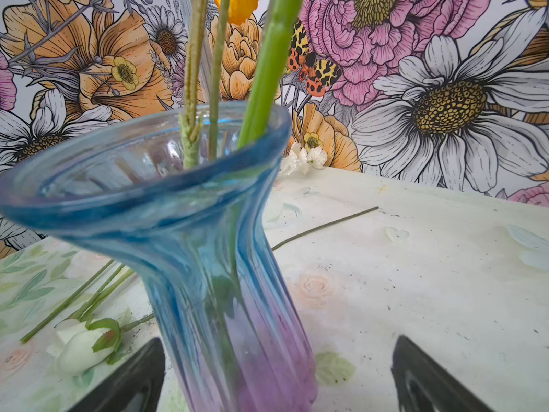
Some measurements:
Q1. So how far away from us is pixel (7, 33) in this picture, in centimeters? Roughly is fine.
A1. 45cm or so.

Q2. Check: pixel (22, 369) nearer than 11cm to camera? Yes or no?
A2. No.

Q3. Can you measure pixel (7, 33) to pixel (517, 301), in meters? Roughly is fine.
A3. About 0.88m apart.

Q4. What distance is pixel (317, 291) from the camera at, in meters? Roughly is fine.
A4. Depth: 0.29m.

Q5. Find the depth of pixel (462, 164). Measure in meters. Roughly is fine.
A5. Around 0.42m.

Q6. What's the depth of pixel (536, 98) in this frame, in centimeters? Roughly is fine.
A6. It's about 33cm away.

